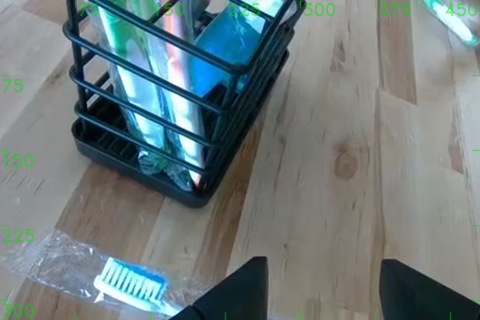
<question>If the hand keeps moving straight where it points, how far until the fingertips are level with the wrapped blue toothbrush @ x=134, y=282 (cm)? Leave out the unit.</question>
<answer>5.7</answer>
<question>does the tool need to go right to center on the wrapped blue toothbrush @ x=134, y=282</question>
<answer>No.</answer>
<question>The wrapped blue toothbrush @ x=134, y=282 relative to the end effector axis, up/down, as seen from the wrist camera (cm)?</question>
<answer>down 3.4</answer>
